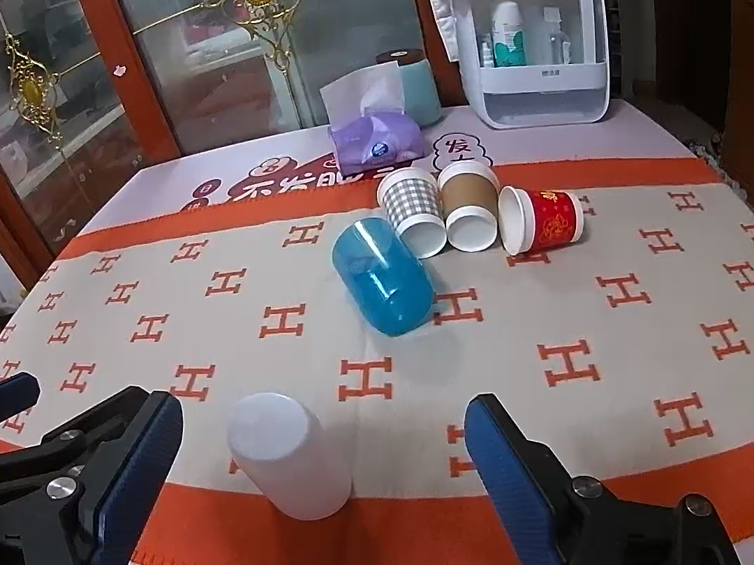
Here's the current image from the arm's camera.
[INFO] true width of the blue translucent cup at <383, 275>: 6.9 centimeters
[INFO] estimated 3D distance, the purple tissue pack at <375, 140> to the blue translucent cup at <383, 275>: 32.9 centimeters
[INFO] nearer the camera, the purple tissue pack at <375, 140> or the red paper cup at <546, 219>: The red paper cup
